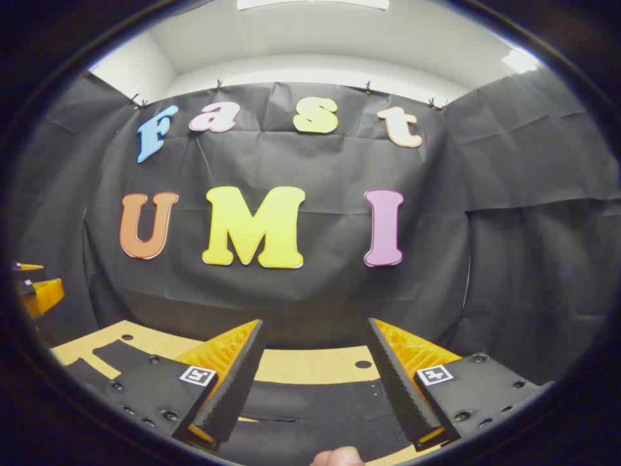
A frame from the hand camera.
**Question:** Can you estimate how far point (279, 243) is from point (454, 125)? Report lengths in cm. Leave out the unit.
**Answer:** 116.7

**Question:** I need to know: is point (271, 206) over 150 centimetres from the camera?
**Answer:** no

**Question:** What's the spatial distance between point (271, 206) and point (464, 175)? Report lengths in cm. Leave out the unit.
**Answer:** 93.0

